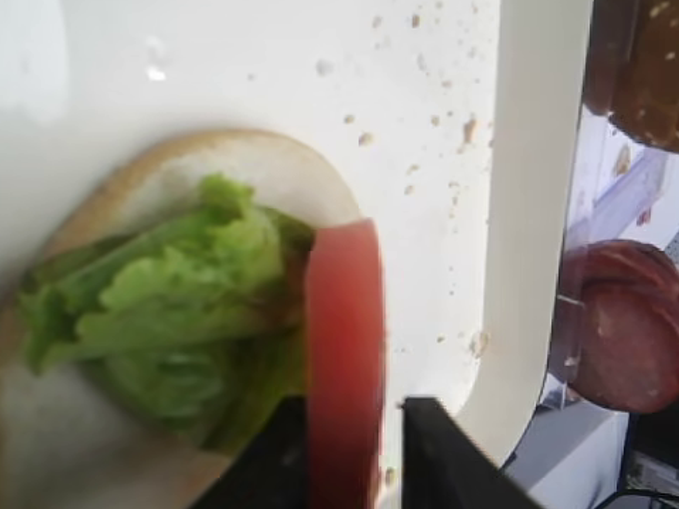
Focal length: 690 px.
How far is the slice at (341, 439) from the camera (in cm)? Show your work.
Physical size ≈ 1.1 cm
Edge pixels: (307, 439), (381, 439)
Size in the image = 381 - 307 = 74 px
Distance = focal length · physical size / size in the image = 690 · 1.1 / 74 = 10.3 cm
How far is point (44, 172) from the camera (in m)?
0.107
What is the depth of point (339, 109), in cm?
15.9
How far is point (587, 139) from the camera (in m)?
0.221
